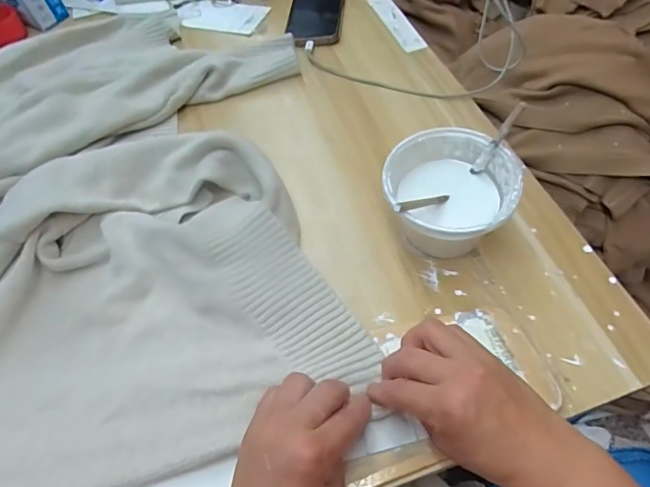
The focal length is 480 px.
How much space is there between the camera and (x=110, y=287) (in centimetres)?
45.0

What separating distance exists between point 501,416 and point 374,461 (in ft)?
0.360

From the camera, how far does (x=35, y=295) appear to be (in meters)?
0.461

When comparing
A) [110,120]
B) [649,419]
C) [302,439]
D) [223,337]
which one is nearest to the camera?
[302,439]

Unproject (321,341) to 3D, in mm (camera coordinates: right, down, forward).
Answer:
(-2, 82, 400)

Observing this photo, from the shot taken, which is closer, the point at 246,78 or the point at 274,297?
the point at 274,297

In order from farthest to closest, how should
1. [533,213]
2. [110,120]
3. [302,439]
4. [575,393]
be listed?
[110,120] → [533,213] → [575,393] → [302,439]

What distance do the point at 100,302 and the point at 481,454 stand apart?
34.7cm

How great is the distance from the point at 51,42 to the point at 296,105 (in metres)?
0.384

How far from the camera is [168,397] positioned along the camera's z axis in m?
0.389

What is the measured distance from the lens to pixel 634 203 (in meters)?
0.822

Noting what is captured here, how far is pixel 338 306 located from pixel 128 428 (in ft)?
0.622

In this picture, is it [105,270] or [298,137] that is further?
[298,137]

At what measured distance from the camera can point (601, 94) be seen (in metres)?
0.790

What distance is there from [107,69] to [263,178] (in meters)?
0.301

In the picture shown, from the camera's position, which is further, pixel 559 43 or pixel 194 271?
pixel 559 43

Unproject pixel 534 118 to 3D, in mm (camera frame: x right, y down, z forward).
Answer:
(381, -228, 852)

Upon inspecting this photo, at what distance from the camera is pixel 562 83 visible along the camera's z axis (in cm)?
82.6

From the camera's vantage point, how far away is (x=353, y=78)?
606 mm

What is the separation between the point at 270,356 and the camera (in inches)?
15.67

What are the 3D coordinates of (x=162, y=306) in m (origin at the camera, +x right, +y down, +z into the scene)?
(-0.148, 0.058, 0.441)

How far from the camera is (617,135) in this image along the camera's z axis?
79.3 cm

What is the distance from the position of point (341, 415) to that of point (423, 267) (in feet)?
0.559
